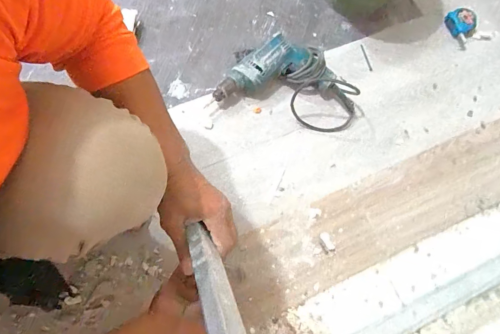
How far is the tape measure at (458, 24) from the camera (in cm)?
83.6
